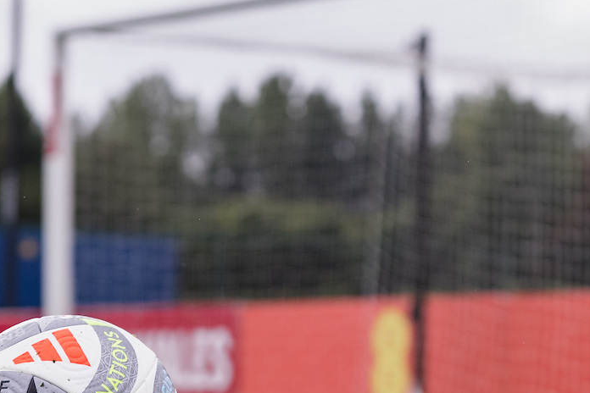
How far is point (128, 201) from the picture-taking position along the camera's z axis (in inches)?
865

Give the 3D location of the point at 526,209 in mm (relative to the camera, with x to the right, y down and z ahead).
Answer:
(2009, 113, 21041)

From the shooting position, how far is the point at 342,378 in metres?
22.5

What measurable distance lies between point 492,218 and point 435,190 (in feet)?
6.99

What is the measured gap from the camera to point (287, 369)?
22.8 m

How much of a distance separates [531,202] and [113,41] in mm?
4277

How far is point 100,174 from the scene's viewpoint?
2185 cm

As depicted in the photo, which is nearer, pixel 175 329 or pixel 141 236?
pixel 175 329

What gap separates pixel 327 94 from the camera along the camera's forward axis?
71.1 feet

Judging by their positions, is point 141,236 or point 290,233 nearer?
point 290,233

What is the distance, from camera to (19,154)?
109 feet

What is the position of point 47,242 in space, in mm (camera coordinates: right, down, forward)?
(-1735, 325, 17118)

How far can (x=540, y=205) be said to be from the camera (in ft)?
68.0

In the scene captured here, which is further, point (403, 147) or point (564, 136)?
point (403, 147)

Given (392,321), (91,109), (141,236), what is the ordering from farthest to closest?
(141,236) → (392,321) → (91,109)

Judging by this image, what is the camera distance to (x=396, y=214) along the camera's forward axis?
24610mm

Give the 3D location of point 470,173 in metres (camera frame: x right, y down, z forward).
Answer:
(1.59, -0.21, 22.06)

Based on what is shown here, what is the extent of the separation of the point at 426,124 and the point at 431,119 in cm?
54

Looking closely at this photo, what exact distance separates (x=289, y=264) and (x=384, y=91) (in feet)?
17.0

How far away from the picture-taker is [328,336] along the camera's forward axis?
22960 mm

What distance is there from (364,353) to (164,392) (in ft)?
55.8

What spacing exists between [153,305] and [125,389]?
22590 millimetres

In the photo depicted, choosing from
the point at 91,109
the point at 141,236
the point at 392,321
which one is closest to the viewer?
the point at 91,109
